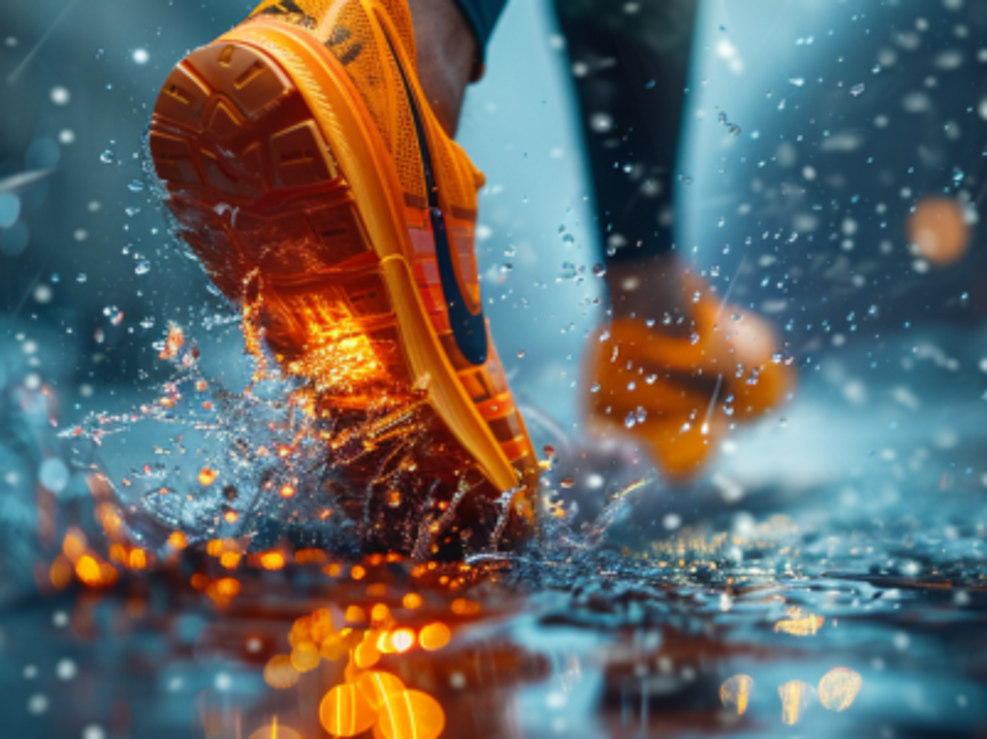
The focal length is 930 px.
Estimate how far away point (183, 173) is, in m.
0.399
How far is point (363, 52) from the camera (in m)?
0.431
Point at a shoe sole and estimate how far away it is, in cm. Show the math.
Location: (308, 213)
Edges: (195, 55), (505, 488)
Apparent size = √((505 − 195)² + (488 − 55)²) = 533 px
Actual size ≈ 23.0 cm
Depth = focal length × actual size / apparent size = 930 × 23.0 / 533 = 40.1 cm
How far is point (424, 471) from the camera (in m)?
0.451
